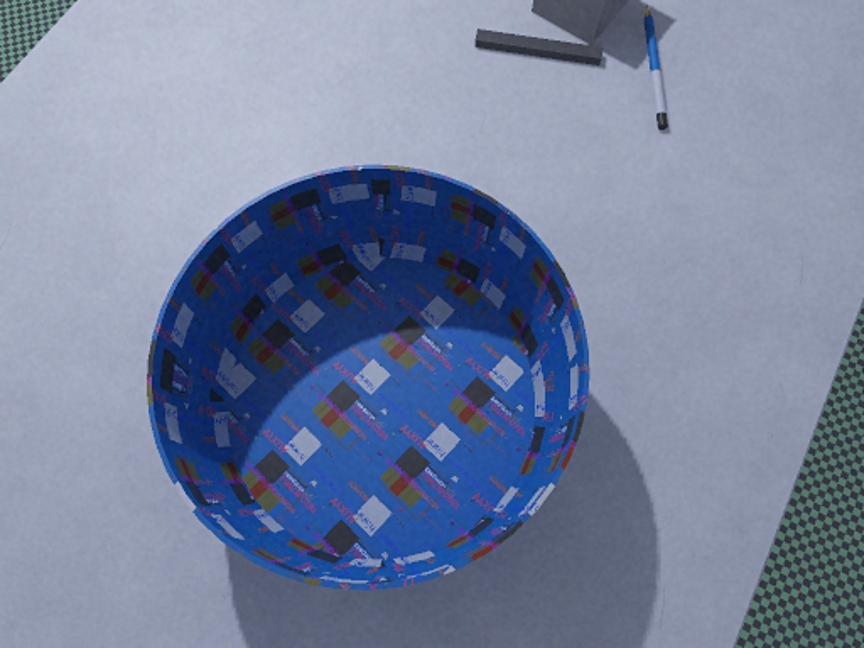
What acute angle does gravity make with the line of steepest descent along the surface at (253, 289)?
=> 12 degrees.
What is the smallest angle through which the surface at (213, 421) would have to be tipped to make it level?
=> 76 degrees.
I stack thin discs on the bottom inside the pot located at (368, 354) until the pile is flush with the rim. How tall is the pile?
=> 3.5 inches.
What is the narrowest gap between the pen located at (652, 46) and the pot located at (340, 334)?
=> 7.0 inches.
